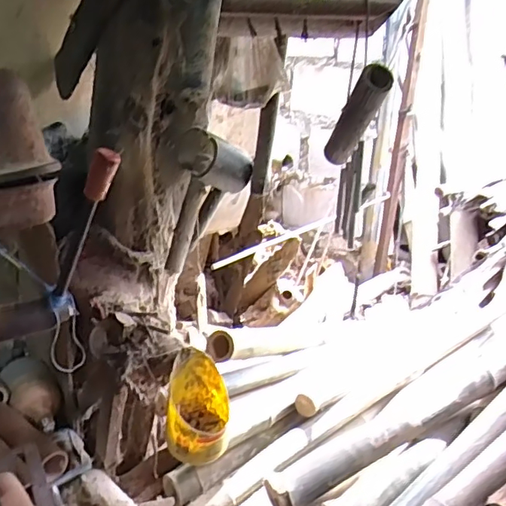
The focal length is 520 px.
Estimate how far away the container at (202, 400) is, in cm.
77.0
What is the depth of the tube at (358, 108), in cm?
67.0
